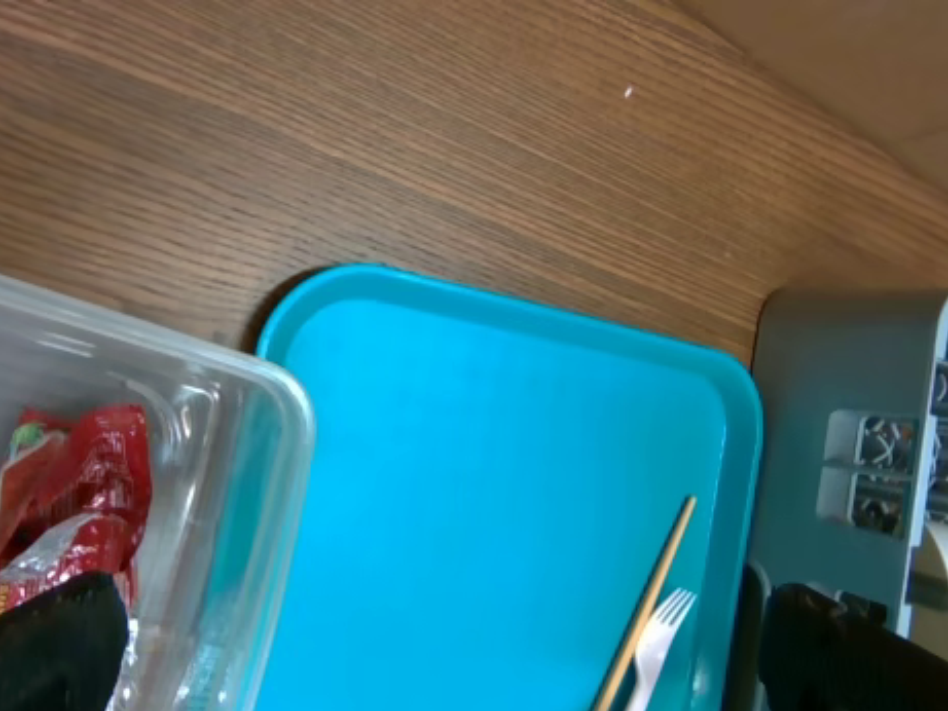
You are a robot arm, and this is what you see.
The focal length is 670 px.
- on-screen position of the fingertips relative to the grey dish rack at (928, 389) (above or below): below
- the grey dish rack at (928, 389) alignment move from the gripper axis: right by 9.5 inches, down by 3.2 inches
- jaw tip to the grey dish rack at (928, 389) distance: 13.4 inches
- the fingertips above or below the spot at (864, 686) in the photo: above
